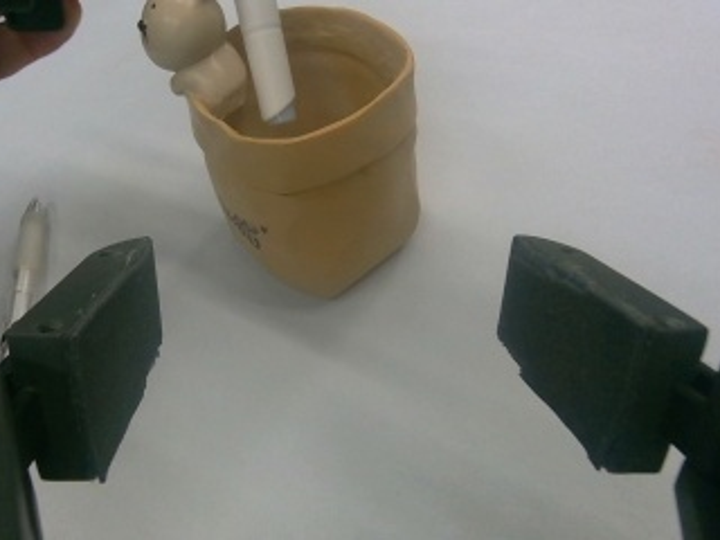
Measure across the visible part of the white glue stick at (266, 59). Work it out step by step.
Actual size ≈ 1.2 cm
Opposite edges: (250, 63), (287, 56)
Size in the image = √((287 - 250)² + (63 - 56)²) = 38 px
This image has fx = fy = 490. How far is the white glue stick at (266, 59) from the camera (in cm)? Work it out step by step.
Depth = focal length · actual size / size in the image = 490 · 1.2 / 38 = 15.5 cm
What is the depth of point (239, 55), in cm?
16.5
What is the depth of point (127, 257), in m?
0.089
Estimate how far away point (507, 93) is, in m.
0.243
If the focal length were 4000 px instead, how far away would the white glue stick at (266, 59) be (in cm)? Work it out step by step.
Depth = focal length · actual size / size in the image = 4000 · 1.2 / 38 = 126.3 cm
